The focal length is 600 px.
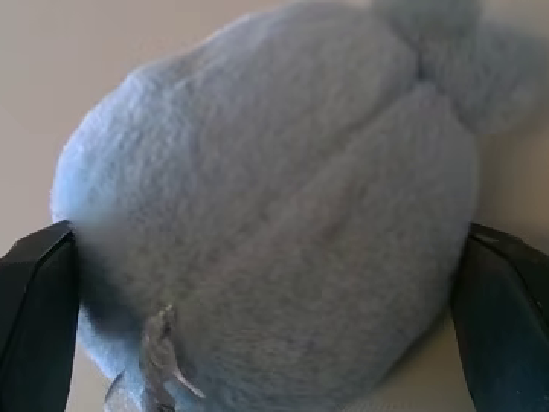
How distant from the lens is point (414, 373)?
12.6cm

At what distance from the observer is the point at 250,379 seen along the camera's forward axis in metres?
0.10

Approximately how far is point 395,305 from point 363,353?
0.01 metres

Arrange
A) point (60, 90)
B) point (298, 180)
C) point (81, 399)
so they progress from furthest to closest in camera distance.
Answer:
1. point (60, 90)
2. point (81, 399)
3. point (298, 180)

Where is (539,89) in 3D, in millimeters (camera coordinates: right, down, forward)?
(56, -25, 132)

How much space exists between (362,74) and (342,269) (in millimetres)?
34

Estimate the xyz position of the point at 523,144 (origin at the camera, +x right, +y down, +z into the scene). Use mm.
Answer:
(53, -13, 132)

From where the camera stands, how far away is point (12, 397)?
0.08 metres

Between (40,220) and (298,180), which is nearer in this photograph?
(298,180)

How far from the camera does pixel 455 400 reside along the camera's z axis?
0.398ft

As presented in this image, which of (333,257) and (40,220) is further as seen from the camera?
(40,220)

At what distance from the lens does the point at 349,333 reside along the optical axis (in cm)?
10.7

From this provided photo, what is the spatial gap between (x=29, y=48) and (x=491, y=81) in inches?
7.61

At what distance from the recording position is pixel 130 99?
0.12 m

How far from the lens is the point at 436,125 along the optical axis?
4.30 inches

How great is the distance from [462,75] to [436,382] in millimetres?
62

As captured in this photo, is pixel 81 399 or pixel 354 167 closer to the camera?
pixel 354 167

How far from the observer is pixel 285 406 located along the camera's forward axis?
0.355 feet

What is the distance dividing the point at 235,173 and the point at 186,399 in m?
0.04

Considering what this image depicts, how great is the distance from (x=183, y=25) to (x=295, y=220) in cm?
12.0

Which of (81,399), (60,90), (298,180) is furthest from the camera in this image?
(60,90)

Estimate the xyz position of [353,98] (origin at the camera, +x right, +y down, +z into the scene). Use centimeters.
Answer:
(1.3, -1.8, 10.5)

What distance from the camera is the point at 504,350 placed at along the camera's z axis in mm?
97
